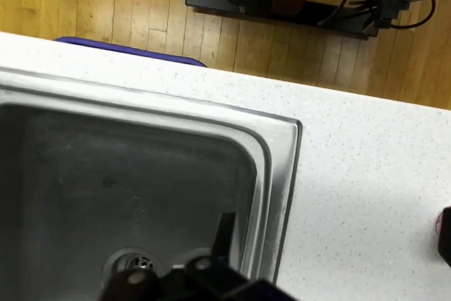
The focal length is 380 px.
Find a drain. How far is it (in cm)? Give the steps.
Pixel: (131, 258)
Endpoints: (102, 268), (157, 259)
Size in the image = √((157 − 102)² + (268 − 259)²) = 56 px
Actual size ≈ 9.3 cm
Depth = focal length × actual size ÷ size in the image = 380 × 9.3 ÷ 56 = 63.1 cm
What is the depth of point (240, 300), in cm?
9.2
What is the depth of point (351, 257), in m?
0.524
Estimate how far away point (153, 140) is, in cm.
57.2
